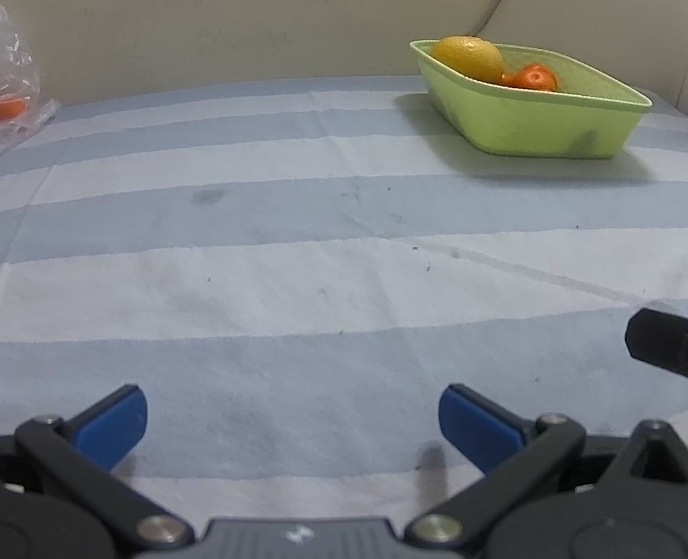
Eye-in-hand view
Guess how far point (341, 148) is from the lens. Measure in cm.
About 31.4cm
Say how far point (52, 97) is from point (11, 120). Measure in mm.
About 82mm
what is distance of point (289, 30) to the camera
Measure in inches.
About 17.3in
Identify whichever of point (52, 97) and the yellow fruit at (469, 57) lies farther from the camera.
Point (52, 97)
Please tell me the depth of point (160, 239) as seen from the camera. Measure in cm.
About 23.5cm
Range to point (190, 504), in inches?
About 5.3in
